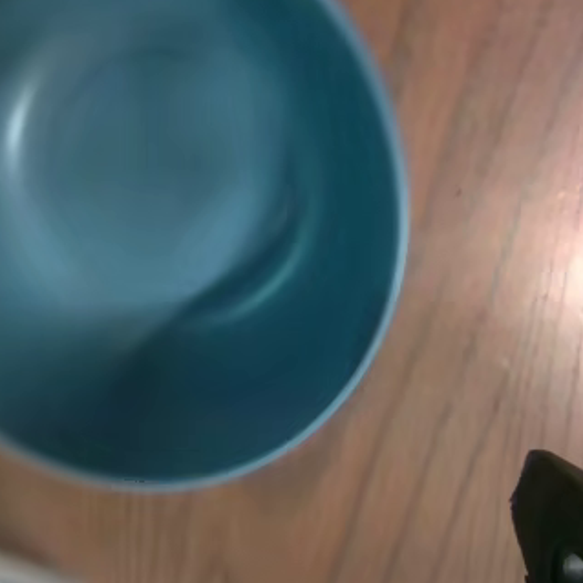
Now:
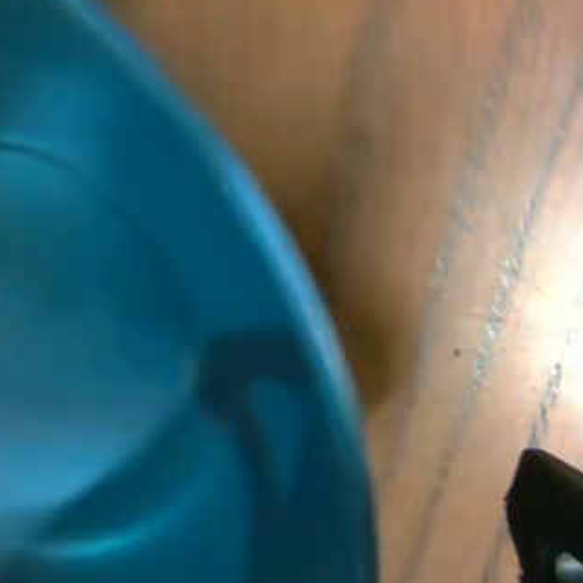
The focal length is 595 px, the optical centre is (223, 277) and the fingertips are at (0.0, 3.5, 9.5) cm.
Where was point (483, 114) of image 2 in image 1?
[482, 41]
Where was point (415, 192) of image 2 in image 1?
[437, 89]
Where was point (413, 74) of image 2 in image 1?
[442, 13]
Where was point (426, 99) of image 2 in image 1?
[449, 29]
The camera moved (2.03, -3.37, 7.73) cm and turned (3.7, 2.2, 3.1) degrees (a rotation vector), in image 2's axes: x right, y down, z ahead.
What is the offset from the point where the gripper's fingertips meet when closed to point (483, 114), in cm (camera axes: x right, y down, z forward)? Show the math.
Match in image 1: (482, 41)
Lens distortion: small
Without the rotation = (482, 41) rotated by (-3.7, -2.2, -3.1) degrees = (438, 75)
Disparity in x = 438 − 483 = -45 px
Pixels from centre = 438 − 223 = 215 px
Depth = (focal length × move right − pixels from centre × move ahead) / disparity = (595 × 2.03 − 215 × 7.73) / (-45) = (1207.85 − 1661.95) / (-45) = -454.1 / (-45) = 10.1 cm
Right of the camera = (x − centre x) × depth / focal length = (483 − 223) × 10.1 / 595 = 4.4 cm
Down from the camera = (y − centre y) × depth / focal length = (114 − 277) × 10.1 / 595 = -2.8 cm
From the fingertips = (right, down, depth) − fingertips = (4.4, -2.8, 10.1) − (0.0, 3.5, 9.5) = (4.4, -6.3, 0.6) cm
Between the fingers? no
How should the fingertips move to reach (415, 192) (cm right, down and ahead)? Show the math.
Match in image 1: (437, 89)
Lens distortion: small
Without the rotation = (437, 89) rotated by (-3.7, -2.2, -3.1) degrees = (399, 122)
Disparity in y = 122 − 192 = -70 px
Pixels from centre = 122 − 277 = -155 px
Depth = (focal length × move down − pixels from centre × move ahead) / disparity = (595 × (-3.37) − (-155) × 7.73) / (-70) = (-2005.15 − (-1198.15)) / (-70) = -807 / (-70) = 11.5 cm
Right of the camera = (x − centre x) × depth / focal length = (415 − 223) × 11.5 / 595 = 3.7 cm
Down from the camera = (y − centre y) × depth / focal length = (192 − 277) × 11.5 / 595 = -1.6 cm
From the fingertips = (right, down, depth) − fingertips = (3.7, -1.6, 11.5) − (0.0, 3.5, 9.5) = (3.7, -5.1, 2.0) cm
Between the fingers? no
